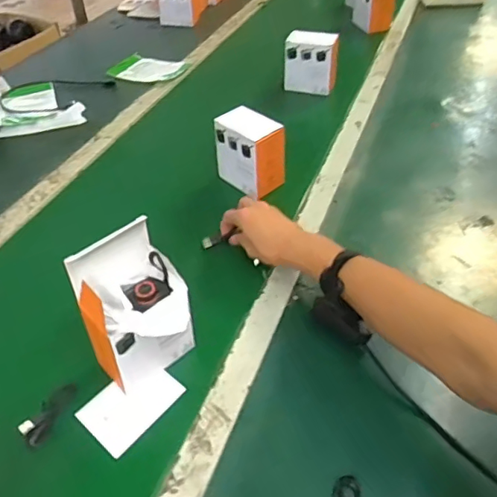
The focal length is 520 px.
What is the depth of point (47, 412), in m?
0.55
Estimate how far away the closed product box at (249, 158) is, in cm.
84.0
